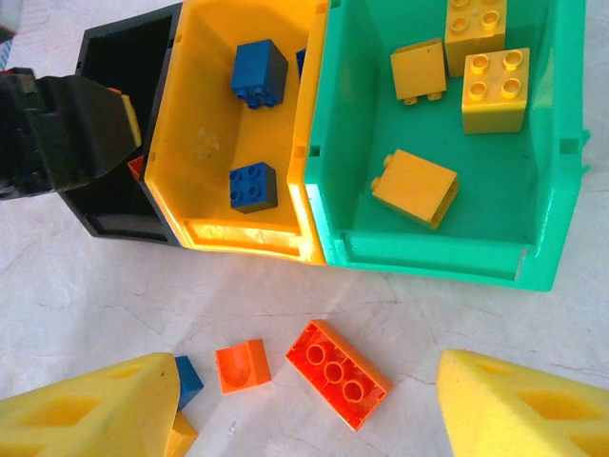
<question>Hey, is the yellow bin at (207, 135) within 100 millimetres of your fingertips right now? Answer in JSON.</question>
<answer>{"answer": false}</answer>
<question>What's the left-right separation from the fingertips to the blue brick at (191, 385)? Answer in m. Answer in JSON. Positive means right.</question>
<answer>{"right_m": -0.088}</answer>
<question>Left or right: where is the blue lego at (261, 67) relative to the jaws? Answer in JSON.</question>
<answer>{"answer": "left"}</answer>
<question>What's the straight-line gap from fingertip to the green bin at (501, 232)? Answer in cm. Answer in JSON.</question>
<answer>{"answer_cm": 17.8}</answer>
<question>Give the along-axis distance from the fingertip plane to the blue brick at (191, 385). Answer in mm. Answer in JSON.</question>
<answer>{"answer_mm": 142}</answer>
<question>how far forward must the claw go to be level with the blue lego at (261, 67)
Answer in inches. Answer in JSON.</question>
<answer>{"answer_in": 9.6}</answer>
